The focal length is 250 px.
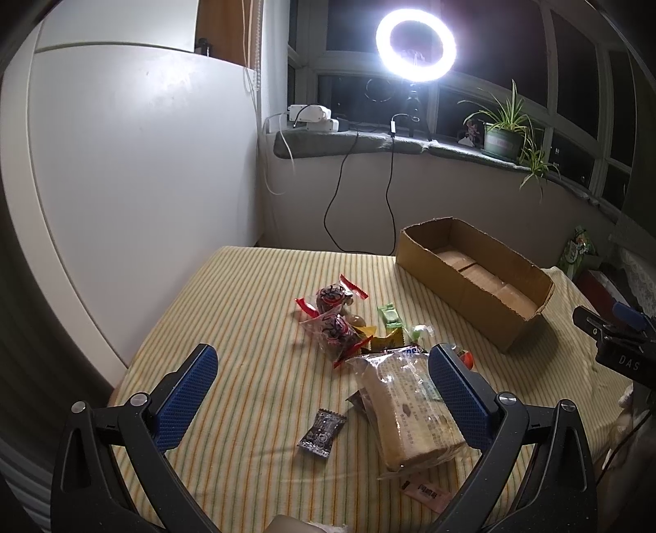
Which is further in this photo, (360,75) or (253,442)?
(360,75)

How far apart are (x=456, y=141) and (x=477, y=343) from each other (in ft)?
3.98

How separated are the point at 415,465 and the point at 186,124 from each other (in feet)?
1.73

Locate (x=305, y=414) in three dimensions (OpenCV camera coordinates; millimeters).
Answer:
(-17, 136, 214)

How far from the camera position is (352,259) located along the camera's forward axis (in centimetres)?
44.0

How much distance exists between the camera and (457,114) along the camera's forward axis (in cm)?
106.6

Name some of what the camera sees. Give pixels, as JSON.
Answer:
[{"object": "ring light", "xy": [415, 44]}]

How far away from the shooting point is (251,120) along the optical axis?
1.865 ft

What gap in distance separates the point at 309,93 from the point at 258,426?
145.6cm

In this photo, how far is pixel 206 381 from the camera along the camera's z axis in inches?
3.51

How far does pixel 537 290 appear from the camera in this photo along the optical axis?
0.32 metres

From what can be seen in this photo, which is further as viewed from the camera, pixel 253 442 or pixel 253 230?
pixel 253 230

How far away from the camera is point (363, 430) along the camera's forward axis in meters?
0.20

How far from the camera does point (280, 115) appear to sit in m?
0.65

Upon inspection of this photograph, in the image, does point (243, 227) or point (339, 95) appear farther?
point (339, 95)

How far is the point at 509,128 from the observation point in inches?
21.04

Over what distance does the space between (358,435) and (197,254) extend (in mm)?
407

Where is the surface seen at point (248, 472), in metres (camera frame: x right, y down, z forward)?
(-0.064, 0.173, 0.159)
